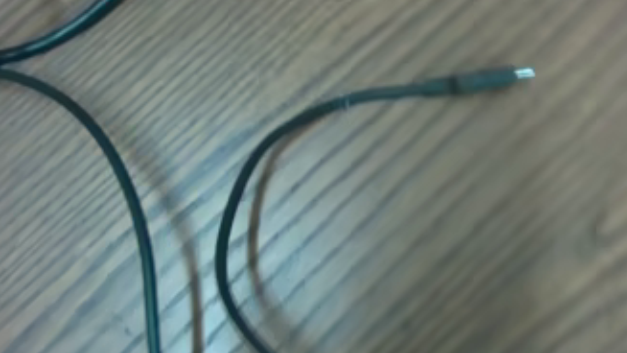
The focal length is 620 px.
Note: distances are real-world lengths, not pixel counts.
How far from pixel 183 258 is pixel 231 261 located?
0.018m

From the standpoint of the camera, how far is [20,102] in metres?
0.251

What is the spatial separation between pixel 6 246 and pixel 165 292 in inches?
2.51

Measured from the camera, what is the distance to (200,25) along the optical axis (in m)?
0.254

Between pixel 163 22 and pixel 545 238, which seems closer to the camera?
pixel 545 238

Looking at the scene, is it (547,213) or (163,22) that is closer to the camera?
(547,213)

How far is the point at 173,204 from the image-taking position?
0.791ft

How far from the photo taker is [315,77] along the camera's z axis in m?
0.248

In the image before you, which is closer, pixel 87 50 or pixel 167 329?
pixel 167 329

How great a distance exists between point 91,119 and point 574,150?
18.2 centimetres

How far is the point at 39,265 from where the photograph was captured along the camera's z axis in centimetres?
23.9

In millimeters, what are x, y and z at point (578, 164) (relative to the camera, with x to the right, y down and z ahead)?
(103, -5, 237)

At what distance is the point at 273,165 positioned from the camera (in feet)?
0.795

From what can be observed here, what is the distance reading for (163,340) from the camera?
9.14 inches

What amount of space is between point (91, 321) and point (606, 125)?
212 millimetres

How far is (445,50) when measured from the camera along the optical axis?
24.8 cm

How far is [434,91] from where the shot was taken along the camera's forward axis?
0.245m

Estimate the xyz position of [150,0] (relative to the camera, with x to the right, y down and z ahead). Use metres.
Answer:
(-0.064, -0.069, 0.256)

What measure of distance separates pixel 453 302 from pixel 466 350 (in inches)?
0.73

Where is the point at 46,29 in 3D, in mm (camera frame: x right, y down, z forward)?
(-105, -58, 256)

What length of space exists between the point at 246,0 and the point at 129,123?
0.067m
